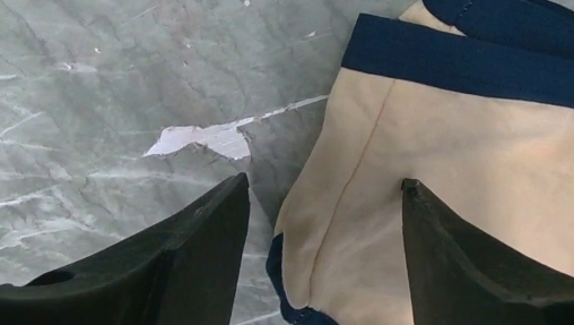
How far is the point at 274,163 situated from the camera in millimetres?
160

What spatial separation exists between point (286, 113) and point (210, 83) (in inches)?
0.95

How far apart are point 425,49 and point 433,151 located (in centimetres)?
3.3

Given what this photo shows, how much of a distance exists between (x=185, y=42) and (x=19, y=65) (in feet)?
0.161

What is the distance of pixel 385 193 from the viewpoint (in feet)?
0.513

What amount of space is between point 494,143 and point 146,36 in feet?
0.350

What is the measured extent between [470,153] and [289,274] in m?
0.073

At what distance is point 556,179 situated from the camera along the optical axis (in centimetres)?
14.8

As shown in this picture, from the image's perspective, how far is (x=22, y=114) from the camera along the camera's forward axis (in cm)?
15.6

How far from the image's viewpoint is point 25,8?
139 millimetres

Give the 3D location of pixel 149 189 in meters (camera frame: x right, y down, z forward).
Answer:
(-0.045, 0.009, 0.168)

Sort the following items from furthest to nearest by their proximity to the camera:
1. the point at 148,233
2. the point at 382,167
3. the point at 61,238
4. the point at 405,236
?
the point at 61,238 → the point at 382,167 → the point at 405,236 → the point at 148,233

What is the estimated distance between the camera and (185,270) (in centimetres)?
9.1

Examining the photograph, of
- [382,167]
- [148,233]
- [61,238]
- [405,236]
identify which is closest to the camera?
[148,233]

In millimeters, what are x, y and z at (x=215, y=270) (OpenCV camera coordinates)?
(-15, 23, 111)

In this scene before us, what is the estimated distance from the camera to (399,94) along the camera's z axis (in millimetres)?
142

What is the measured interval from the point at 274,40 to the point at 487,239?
0.080 m

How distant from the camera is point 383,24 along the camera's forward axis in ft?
0.430

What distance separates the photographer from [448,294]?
78 millimetres

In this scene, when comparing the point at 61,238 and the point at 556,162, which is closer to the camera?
the point at 556,162

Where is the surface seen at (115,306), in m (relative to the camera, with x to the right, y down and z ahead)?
(-0.021, 0.018, 0.065)

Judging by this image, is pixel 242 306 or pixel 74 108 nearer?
pixel 74 108
